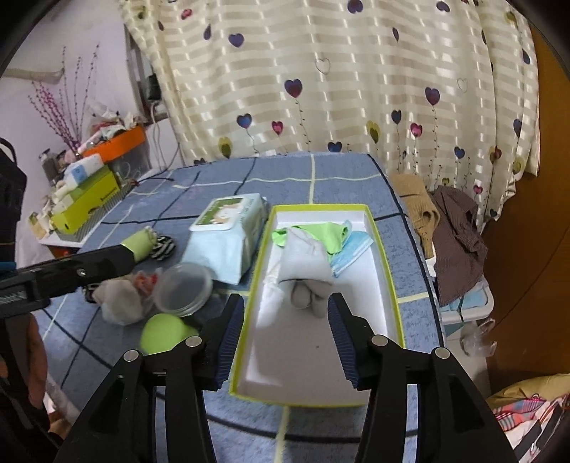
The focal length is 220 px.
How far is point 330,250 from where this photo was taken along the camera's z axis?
26.2 cm

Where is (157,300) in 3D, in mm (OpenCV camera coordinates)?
(-139, 64, 206)

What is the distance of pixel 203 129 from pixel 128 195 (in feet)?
1.172

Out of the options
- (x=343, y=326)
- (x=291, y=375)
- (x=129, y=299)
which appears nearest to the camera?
(x=343, y=326)

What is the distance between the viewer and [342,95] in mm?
522

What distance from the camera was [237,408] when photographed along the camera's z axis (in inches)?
6.43

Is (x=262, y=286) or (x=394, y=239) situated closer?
(x=262, y=286)

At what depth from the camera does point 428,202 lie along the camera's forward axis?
0.477 metres

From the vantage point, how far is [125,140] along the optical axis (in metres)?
0.602

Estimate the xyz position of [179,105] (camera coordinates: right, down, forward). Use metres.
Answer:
(-0.338, -0.438, 0.546)

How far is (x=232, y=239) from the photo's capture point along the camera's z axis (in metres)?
0.257

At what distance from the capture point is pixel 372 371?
64 millimetres

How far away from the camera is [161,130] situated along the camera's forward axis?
0.704 m

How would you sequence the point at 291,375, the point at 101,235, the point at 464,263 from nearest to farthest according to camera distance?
1. the point at 291,375
2. the point at 101,235
3. the point at 464,263

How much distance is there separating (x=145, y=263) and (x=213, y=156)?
47.9cm

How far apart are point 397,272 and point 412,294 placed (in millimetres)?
40

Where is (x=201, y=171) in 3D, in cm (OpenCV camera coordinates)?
(-25.3, -21.6, 61.1)

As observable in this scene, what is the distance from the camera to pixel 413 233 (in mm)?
299

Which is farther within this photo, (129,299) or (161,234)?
(161,234)

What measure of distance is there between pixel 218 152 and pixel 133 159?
16.11 inches

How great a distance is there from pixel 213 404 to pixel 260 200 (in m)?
0.291

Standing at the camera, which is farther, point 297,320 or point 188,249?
point 188,249

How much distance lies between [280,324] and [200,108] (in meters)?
0.679
